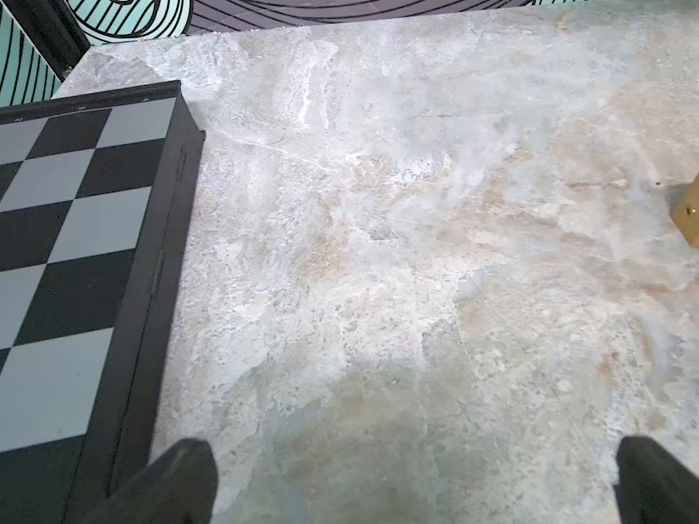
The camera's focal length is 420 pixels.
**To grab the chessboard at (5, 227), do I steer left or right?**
left

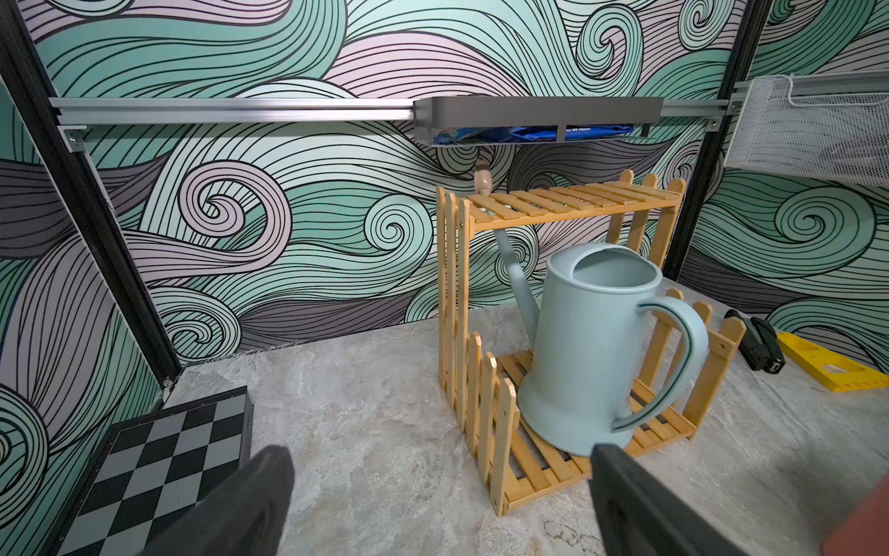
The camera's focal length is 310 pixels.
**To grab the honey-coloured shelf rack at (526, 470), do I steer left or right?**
right

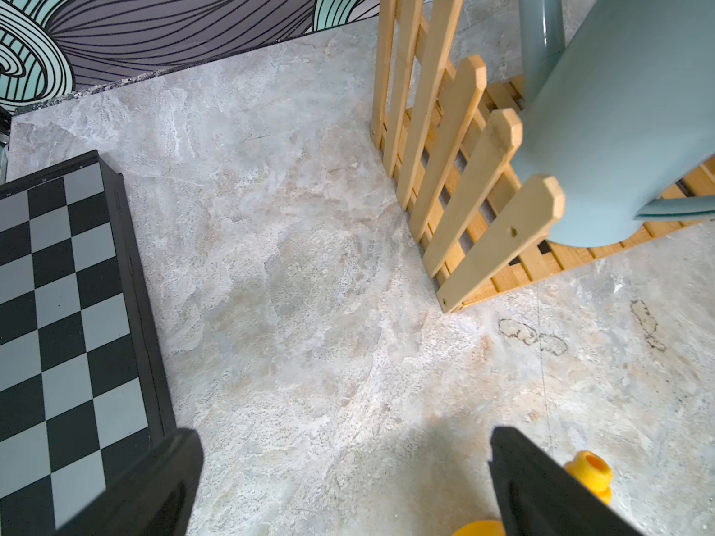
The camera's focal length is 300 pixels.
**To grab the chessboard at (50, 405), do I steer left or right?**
left

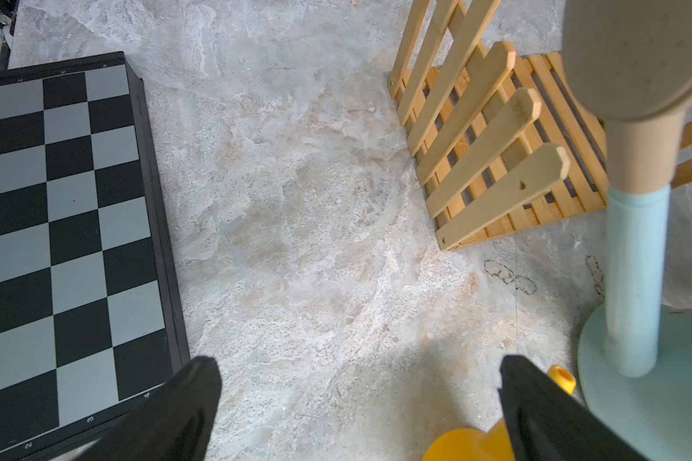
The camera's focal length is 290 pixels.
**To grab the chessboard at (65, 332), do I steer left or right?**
left

